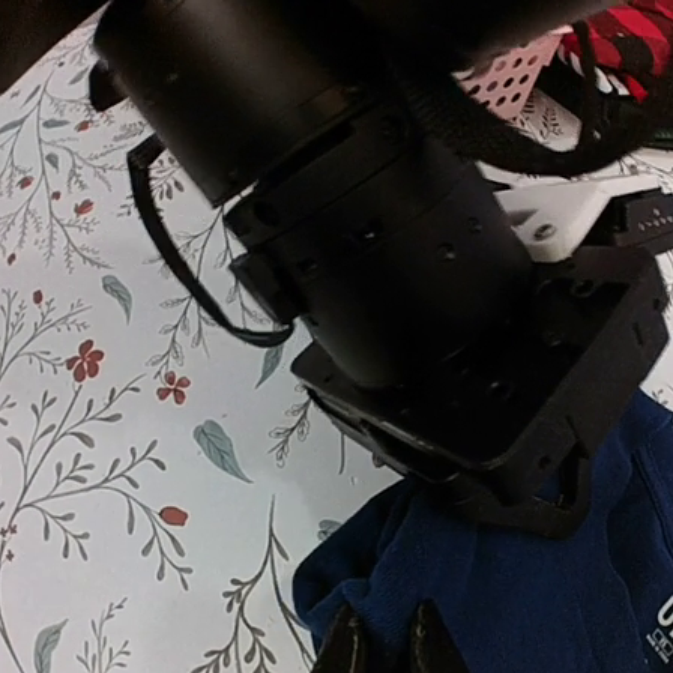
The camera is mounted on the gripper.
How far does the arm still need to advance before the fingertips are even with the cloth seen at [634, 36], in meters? Roughly 0.272 m ahead of the tips.
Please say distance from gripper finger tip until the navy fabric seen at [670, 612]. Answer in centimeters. Around 13.5 cm to the navy fabric seen at [670, 612].
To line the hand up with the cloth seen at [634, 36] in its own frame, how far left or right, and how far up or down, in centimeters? To center the cloth seen at [634, 36] on the tool axis, the gripper moves 17.0 cm right and 16.8 cm up.
